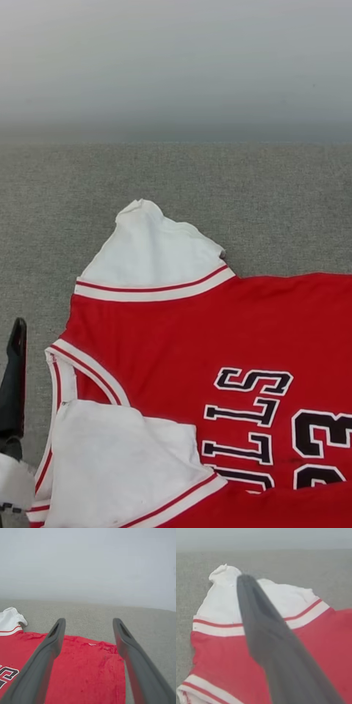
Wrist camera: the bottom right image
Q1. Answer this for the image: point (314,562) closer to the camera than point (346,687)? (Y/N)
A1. N

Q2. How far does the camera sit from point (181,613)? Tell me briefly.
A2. Looks like 0.317 metres.

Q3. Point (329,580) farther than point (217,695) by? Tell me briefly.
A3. 0.188 metres.

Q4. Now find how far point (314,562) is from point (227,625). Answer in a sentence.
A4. It comes to 0.239 metres.

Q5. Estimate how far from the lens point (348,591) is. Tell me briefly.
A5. Close to 0.417 metres.

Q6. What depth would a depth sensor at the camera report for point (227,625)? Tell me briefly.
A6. 0.299 metres.

